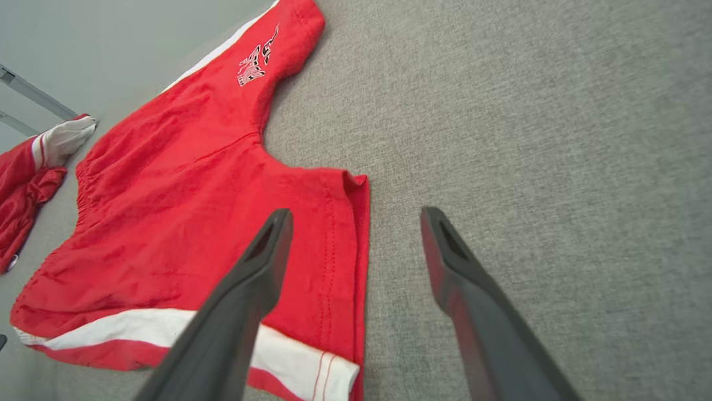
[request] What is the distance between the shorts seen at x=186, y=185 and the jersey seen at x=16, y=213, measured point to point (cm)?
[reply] 36cm
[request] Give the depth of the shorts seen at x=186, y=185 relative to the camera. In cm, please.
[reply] 24cm
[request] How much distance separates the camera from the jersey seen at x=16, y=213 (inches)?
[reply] 16in
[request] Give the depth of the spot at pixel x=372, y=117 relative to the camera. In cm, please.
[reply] 19cm
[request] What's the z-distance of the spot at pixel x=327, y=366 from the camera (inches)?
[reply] 5in
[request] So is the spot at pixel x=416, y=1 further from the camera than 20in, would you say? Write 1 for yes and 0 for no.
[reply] 0
